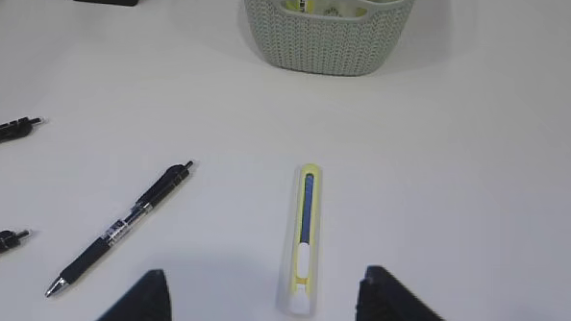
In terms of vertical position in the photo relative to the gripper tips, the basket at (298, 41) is further up.
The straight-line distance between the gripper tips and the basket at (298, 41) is 33cm.
